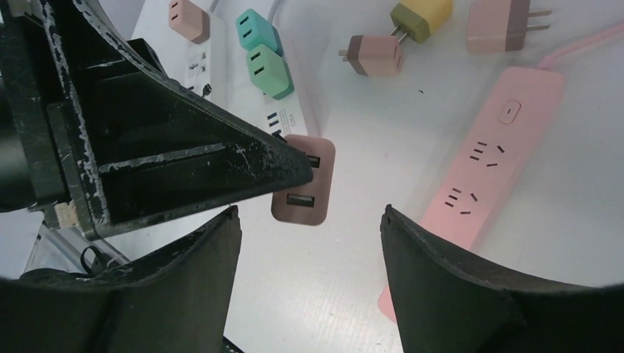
Which side edge of the image is the pink power strip seen at (519, 112) close to, left or right?
Answer: Right.
If you faced the camera, which of your ears, left or right, would be nearer to the yellow plug seen at (419, 16)?
Answer: Left.
In a coordinate system for this image where y increases upward, would the yellow plug seen at (419, 16) get a lower y value than the pink power strip seen at (519, 112)?
Answer: No.
Would a sideways shift to the camera's left take the gripper away from or toward the pink power strip seen at (519, 112)?
Answer: Away from.
